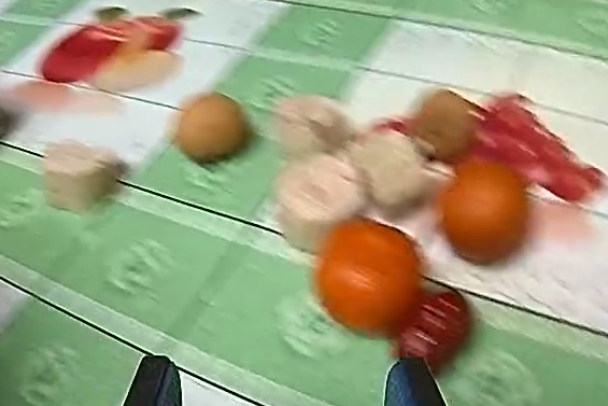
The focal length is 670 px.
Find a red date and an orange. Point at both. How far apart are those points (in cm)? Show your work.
Red date: at (437, 326), depth ≈ 17.5 cm
Orange: at (371, 268), depth ≈ 18.4 cm
Gap in the image plane ≈ 2.3 cm
Depth gap = 18.4 − 17.5 = 0.9 cm
Distance = √(gap in the image plane² + depth gap²) = √(2.3² + 0.9²) = 2.5 cm
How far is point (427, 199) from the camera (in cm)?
22.9
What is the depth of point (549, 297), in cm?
19.4
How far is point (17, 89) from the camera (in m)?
0.328
